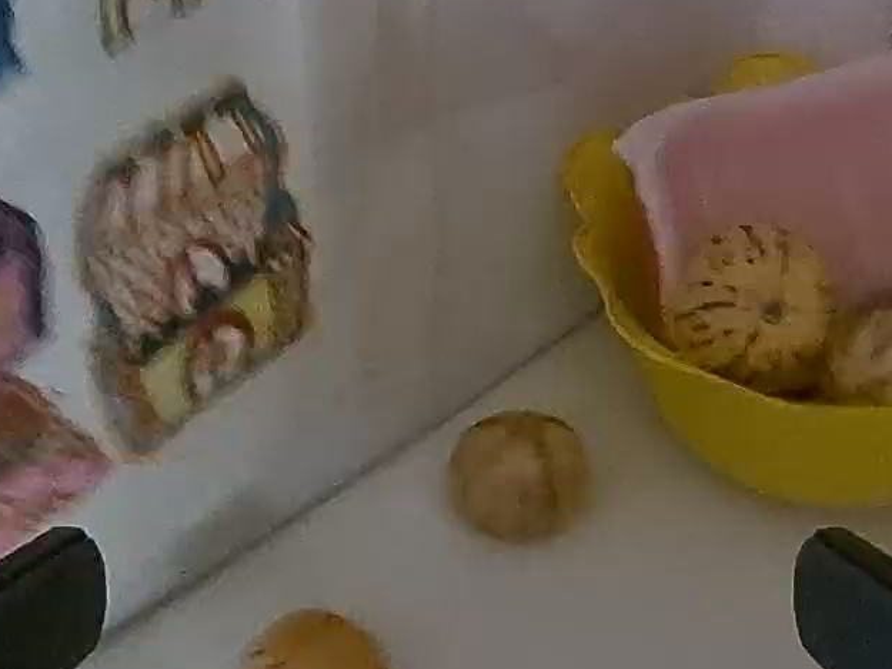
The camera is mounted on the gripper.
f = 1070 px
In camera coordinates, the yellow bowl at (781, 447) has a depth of 33.6cm.
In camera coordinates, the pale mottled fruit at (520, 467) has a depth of 37.2cm.
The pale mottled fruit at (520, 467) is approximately 5.1cm in width.
